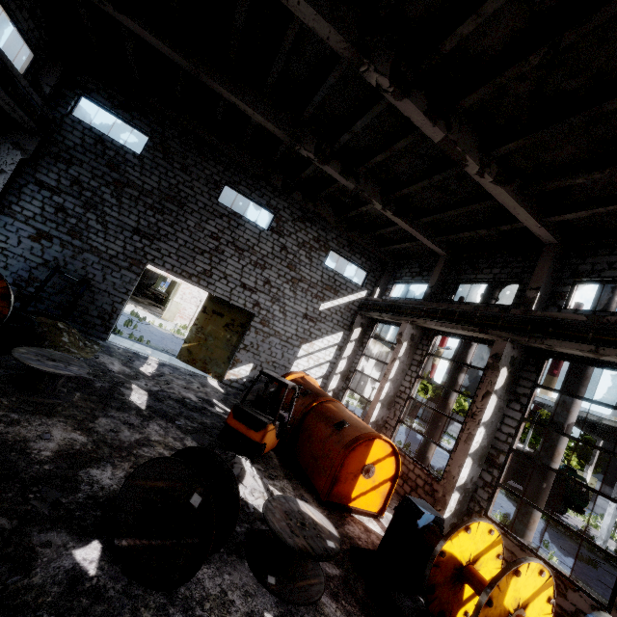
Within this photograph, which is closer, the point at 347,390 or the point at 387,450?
the point at 387,450

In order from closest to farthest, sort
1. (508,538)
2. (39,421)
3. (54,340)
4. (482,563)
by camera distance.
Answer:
(482,563)
(39,421)
(508,538)
(54,340)

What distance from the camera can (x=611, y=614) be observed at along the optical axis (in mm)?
6246

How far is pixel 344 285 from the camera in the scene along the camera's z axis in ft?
58.2

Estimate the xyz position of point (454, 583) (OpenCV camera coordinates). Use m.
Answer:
(2.66, 5.01, 5.61)

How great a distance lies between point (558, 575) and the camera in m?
7.12

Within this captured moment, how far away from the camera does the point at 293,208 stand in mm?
16266

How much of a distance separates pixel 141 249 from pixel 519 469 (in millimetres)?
35572

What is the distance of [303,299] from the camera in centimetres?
1686

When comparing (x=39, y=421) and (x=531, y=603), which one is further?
(x=39, y=421)

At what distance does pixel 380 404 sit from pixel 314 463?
5.18 metres

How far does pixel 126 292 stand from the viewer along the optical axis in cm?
1373

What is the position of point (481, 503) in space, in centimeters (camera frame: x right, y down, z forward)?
(510, 575, 909)

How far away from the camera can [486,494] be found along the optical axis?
9102 mm

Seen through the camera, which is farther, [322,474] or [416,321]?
[416,321]

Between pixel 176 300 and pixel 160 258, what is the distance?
62.4 feet

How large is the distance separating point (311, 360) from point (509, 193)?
11.9 meters

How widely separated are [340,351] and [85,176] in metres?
14.7

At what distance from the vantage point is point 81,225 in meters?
12.9

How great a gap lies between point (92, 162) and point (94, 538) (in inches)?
553

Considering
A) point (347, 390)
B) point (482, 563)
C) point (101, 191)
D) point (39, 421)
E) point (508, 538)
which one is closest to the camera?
point (482, 563)

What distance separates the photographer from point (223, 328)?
16.3 metres

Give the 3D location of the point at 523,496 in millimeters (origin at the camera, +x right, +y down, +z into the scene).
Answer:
(6390, 5561, 9148)
